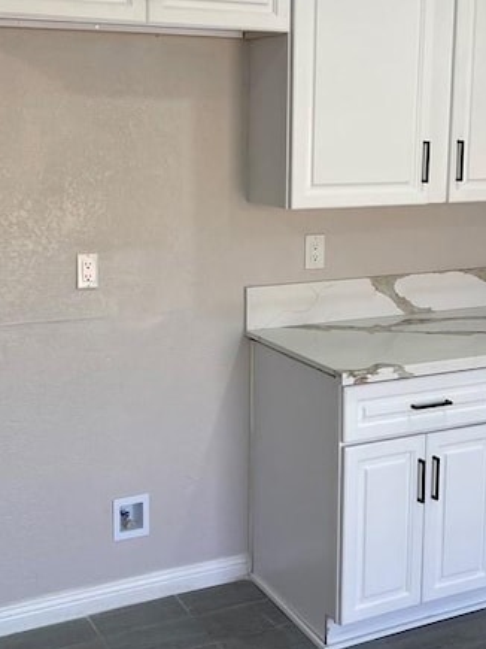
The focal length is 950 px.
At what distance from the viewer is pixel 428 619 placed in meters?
3.16

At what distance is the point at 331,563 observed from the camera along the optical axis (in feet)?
9.62

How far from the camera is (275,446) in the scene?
10.5ft

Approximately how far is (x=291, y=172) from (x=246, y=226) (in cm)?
36

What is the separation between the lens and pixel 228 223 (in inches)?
126

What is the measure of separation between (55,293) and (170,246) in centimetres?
40

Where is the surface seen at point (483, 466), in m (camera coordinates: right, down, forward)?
(0.77, 0.45, 3.06)

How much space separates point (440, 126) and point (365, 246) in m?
0.54

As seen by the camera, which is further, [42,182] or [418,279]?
[418,279]

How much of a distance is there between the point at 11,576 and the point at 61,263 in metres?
1.01

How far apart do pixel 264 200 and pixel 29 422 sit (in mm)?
1030

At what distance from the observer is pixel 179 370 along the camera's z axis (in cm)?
322

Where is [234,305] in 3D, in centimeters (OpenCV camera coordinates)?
(-3, -7, 326)

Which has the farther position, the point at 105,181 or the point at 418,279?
the point at 418,279

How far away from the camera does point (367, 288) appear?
11.4 ft

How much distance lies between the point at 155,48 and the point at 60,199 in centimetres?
56

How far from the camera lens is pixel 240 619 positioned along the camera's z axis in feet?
10.5

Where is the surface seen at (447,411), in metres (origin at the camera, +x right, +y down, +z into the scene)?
(0.64, 0.27, 2.97)

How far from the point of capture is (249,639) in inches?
121

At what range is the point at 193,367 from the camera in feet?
10.6
